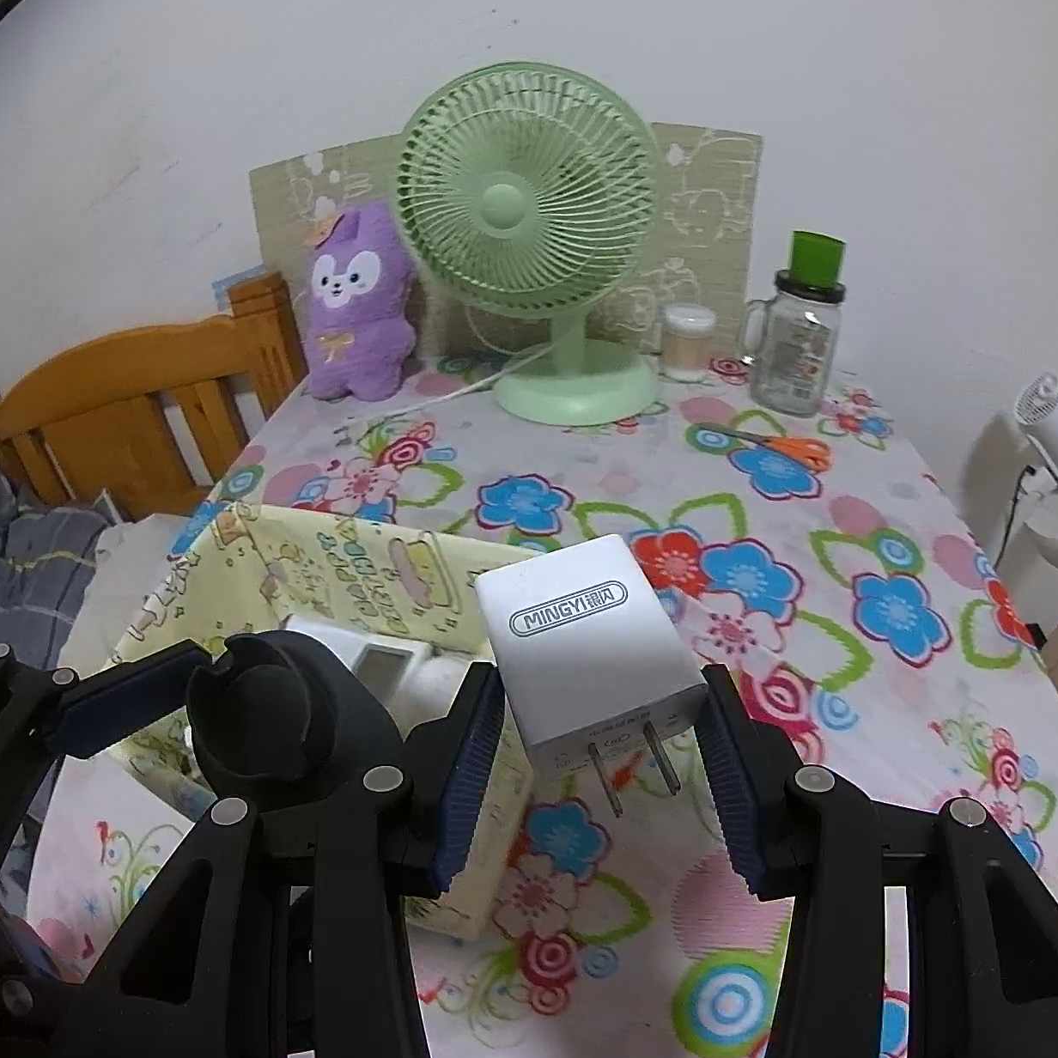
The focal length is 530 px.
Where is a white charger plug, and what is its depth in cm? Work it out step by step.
Location: (594, 644)
Endpoints: (508, 705), (690, 648)
Size in the image = sqrt((690 - 508)**2 + (705 - 648)**2) = 191 px
True size ~ 3.9 cm
Distance from the camera = focal length * true size / size in the image = 530 * 3.9 / 191 = 10.8 cm
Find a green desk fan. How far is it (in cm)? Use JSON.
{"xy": [534, 240], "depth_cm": 33.4}
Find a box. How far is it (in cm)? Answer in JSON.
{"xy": [302, 558], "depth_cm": 25.7}
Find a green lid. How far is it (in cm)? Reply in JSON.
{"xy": [816, 260], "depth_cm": 40.9}
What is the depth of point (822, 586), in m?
0.342
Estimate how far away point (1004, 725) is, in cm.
25.4
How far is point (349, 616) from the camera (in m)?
0.278
